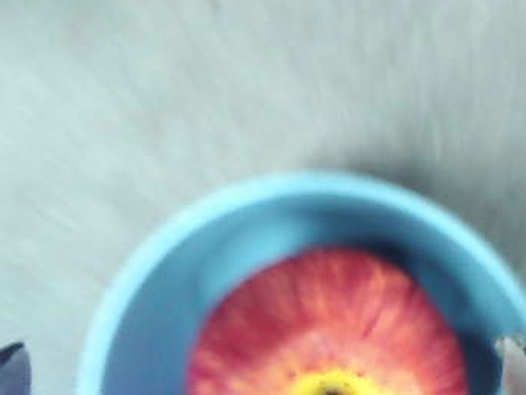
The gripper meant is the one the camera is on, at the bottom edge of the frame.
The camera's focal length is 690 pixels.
State the lateral offset of the apple at (327, 392) with respect to the gripper tips. Answer in a sentence. Answer: The left/right gap between the gripper fingers and the apple at (327, 392) measures 1.2 cm to the right.
In a straight line, how far is the bowl at (142, 383) from the fingertips? Answer in a sentence. Answer: The gap between the jaw tips and the bowl at (142, 383) is about 9.1 cm.
fingertips to the apple at (327, 392), forward component along the tool axis only? Answer in a sentence. Answer: The gripper's remaining advance to be level with the apple at (327, 392) is 3.9 cm.
